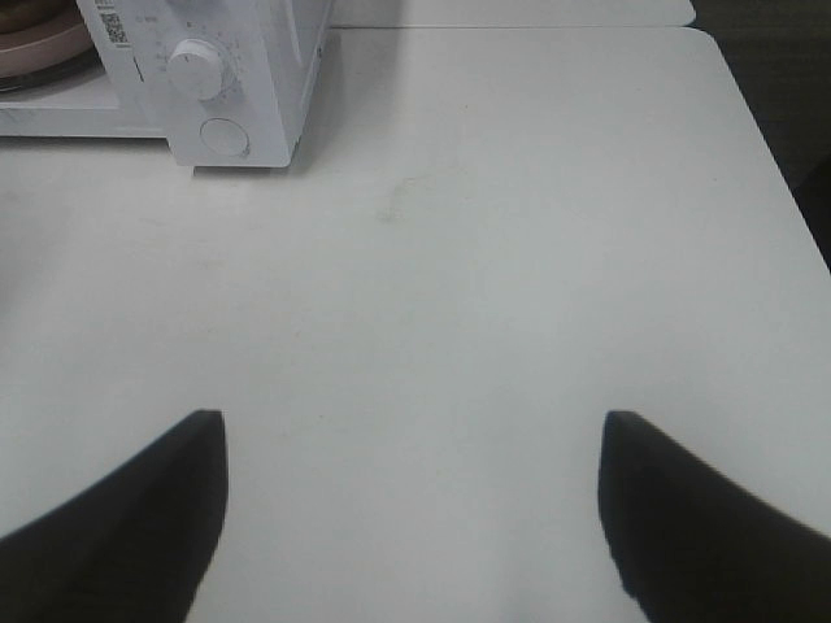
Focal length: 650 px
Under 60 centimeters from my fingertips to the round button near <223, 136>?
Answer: Yes.
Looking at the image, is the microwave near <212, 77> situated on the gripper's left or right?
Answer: Left.
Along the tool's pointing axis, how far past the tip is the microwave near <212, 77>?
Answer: Approximately 14.4 inches.
